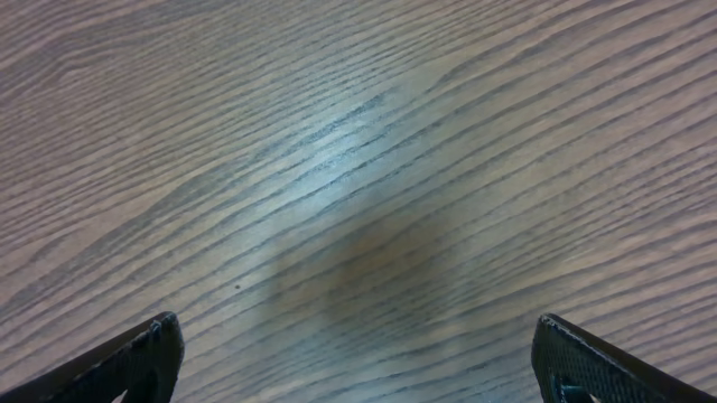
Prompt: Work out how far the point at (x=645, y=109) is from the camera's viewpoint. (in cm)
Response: 18 cm

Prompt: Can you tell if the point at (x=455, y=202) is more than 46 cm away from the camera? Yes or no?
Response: no

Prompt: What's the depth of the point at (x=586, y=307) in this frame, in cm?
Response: 18 cm

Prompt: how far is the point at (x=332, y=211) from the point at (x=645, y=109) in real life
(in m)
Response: 0.17 m

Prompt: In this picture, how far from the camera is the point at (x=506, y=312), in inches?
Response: 7 in

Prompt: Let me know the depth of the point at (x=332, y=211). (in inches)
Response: 7 in

